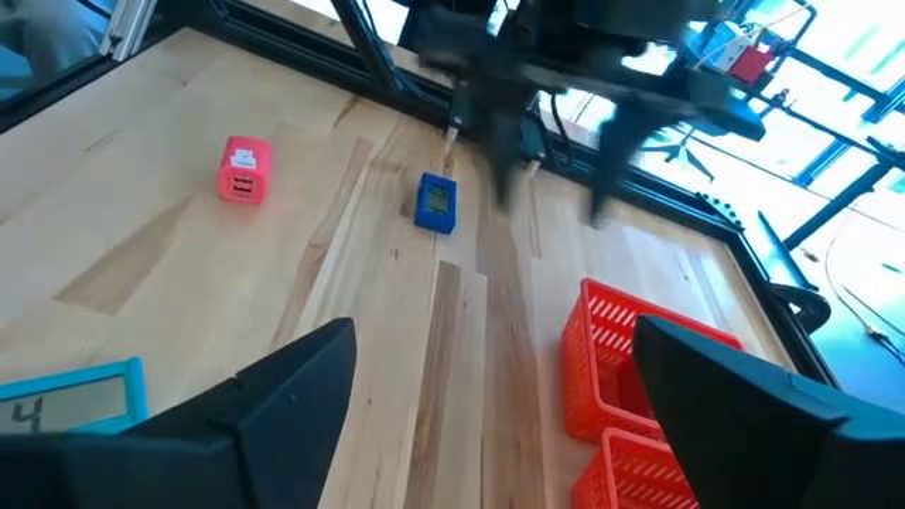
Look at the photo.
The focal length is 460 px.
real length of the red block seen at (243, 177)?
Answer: 5.0cm
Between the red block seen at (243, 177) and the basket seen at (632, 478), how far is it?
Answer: 33.8cm
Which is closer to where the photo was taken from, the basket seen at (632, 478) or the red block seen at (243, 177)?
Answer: The basket
